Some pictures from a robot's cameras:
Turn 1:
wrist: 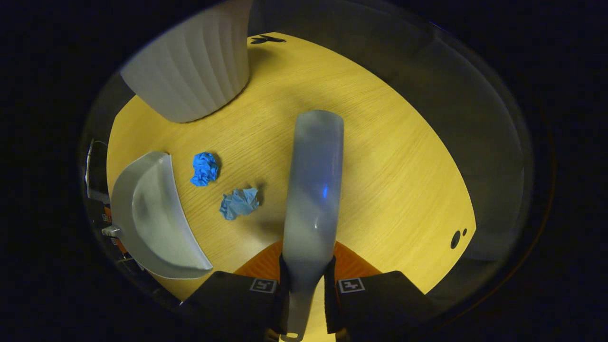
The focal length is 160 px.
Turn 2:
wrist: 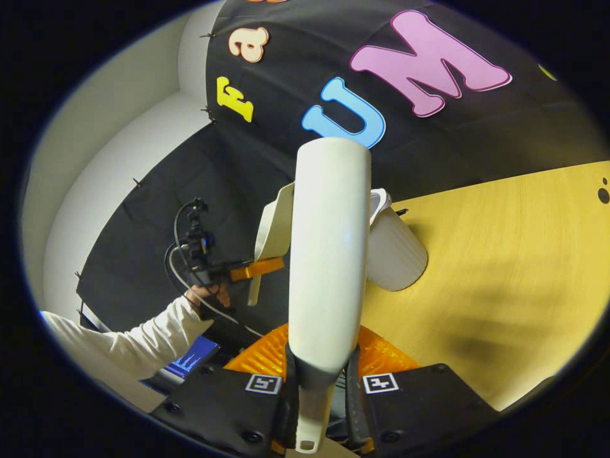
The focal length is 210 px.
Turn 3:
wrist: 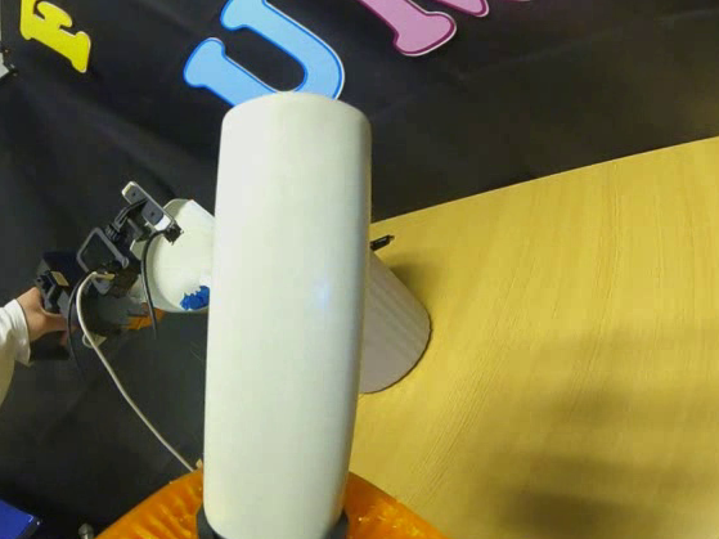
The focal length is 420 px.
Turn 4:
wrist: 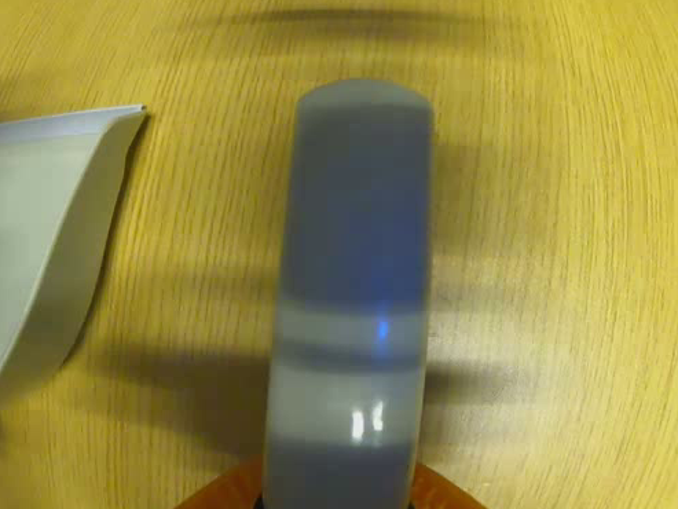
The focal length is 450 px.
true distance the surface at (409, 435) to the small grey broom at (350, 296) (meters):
0.041
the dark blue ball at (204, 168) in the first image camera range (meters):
0.156
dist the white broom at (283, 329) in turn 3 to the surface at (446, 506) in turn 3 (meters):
0.545
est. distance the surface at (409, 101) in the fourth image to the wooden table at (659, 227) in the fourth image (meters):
0.121
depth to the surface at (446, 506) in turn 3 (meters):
0.474
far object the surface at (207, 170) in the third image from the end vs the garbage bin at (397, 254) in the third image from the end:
surface at (207, 170) in the third image from the end
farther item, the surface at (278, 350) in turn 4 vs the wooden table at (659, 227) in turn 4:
wooden table at (659, 227) in turn 4
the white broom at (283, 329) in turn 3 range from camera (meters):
0.084
